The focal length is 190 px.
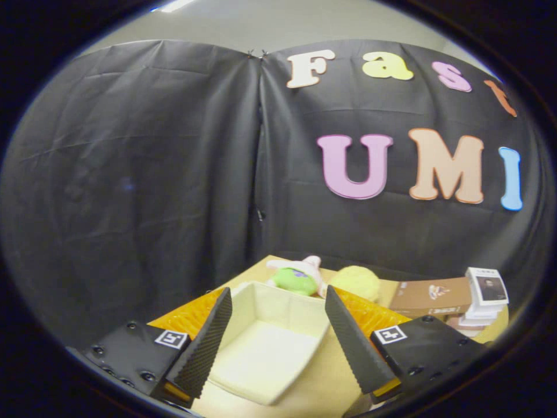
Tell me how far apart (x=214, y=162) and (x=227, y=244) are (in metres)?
0.39

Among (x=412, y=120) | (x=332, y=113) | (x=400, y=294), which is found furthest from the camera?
(x=332, y=113)

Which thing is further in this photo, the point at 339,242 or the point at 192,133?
the point at 339,242

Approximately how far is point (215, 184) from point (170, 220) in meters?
0.25

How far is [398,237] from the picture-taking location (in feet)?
2.19

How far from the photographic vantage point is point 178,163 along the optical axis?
0.62 m

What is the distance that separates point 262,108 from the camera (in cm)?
82.8

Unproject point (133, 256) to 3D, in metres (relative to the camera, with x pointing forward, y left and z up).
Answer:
(0.501, 0.508, -0.181)

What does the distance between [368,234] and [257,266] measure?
481 mm

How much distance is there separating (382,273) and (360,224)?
28.0cm

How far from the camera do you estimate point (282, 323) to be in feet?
1.15

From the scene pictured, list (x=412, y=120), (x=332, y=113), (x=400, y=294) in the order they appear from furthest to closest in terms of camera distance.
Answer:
(x=332, y=113) > (x=412, y=120) > (x=400, y=294)

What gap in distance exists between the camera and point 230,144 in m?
0.77

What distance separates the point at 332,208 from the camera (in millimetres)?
806

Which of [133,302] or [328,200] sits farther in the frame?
[328,200]

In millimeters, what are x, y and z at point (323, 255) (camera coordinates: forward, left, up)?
(854, -212, -248)

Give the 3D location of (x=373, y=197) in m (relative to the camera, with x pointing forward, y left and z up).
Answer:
(0.706, -0.387, 0.059)

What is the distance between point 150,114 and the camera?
0.49 m

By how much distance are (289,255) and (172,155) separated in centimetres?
75.1

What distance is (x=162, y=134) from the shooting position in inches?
21.79

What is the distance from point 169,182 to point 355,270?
707 mm

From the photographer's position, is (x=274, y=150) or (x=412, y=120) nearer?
(x=412, y=120)

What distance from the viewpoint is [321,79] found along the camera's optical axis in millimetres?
725
